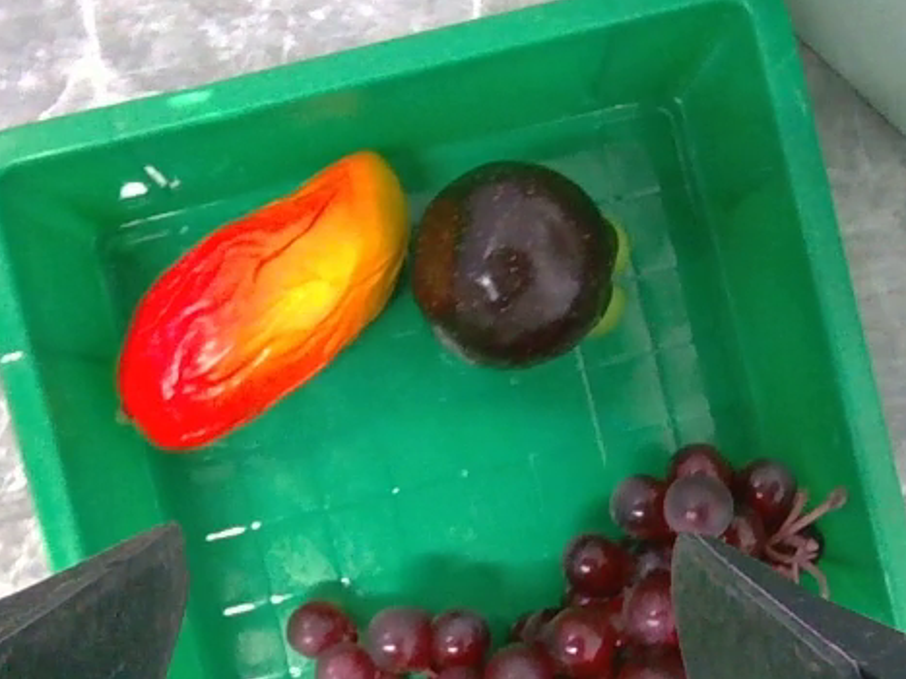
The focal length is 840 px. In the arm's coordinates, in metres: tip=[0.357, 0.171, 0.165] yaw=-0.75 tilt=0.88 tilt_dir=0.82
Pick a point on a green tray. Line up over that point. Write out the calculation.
Green tray: at (414, 480)
Going straight down, the gripper lands at: (448, 499)
Offset right in the image ≈ -0.012 m
Offset up in the image ≈ 0.007 m
Image right, in the arm's axes = (cos(yaw), sin(yaw)) = (cos(-0.75), sin(-0.75)) = (0.732, -0.682)
Image up, in the arm's axes = (-sin(yaw), cos(yaw)) = (0.682, 0.732)
Move = offset right × image right + offset up × image up = -0.012 × (0.732, -0.682) + 0.007 × (0.682, 0.732) = (-0.004, 0.013) m
Target = tip + move = (0.357, 0.171) + (-0.004, 0.013) = (0.353, 0.184) m
Distance to move = √((-0.004)² + 0.013²) = 0.014 m
Lined up already (within 0.02 m)? 0.014 < 0.02, so yes
